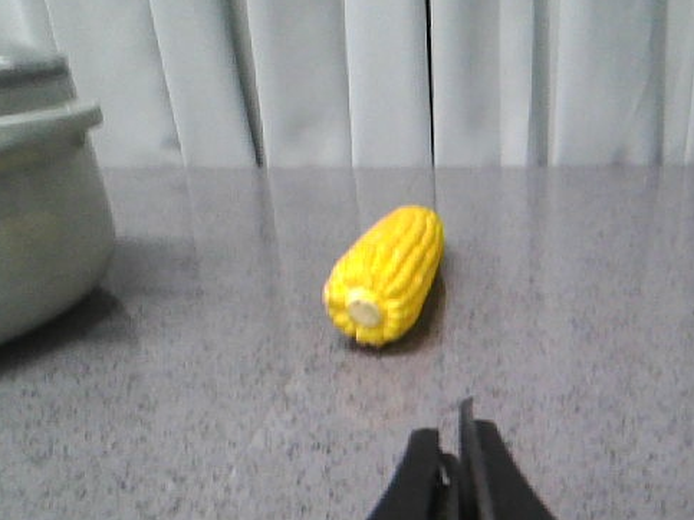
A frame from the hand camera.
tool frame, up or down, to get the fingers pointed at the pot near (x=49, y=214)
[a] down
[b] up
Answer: [a]
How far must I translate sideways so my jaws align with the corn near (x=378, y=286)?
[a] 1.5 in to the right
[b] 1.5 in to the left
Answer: [b]
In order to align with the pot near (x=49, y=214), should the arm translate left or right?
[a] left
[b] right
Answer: [a]
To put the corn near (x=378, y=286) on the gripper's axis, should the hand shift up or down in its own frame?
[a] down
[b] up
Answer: [a]
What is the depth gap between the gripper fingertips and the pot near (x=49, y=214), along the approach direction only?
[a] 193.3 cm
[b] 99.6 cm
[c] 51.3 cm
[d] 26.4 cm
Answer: [d]
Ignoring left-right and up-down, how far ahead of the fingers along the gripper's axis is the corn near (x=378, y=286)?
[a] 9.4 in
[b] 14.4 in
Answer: [a]
